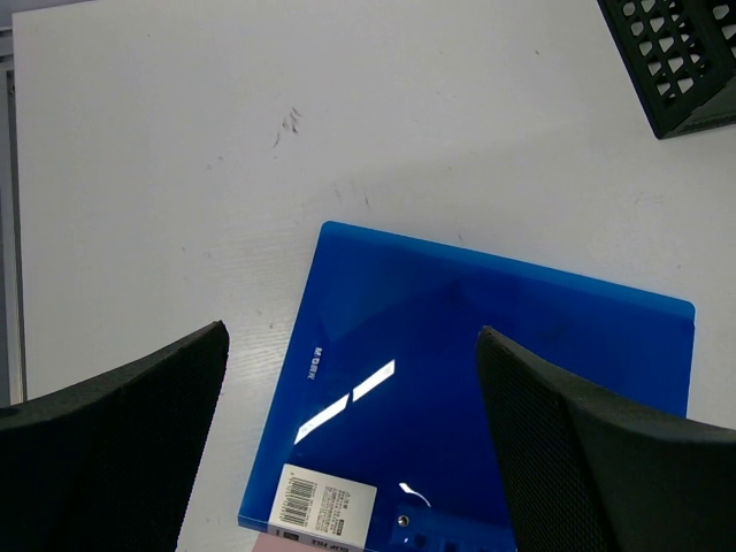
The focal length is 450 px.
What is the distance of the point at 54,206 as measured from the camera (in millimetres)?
385

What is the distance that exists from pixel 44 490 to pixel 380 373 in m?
0.293

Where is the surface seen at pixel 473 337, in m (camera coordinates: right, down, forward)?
(0.085, 0.047, 0.358)

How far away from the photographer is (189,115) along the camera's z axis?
0.405m

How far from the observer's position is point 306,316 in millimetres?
362

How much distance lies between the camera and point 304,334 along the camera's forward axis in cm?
35.8

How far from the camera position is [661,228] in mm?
383

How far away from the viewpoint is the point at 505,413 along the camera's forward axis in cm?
11.7

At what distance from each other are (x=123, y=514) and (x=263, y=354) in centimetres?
27.4

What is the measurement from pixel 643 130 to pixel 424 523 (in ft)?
1.258

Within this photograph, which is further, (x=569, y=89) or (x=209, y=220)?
(x=569, y=89)

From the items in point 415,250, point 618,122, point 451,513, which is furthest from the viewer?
point 618,122

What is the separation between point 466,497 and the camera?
1.076 feet

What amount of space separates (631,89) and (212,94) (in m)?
0.388

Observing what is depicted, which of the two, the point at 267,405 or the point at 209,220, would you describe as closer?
the point at 267,405

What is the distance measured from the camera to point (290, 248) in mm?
378

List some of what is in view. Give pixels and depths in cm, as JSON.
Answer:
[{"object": "blue folder", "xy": [431, 368], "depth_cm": 35.2}]

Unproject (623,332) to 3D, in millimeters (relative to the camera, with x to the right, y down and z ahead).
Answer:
(208, 44, 360)
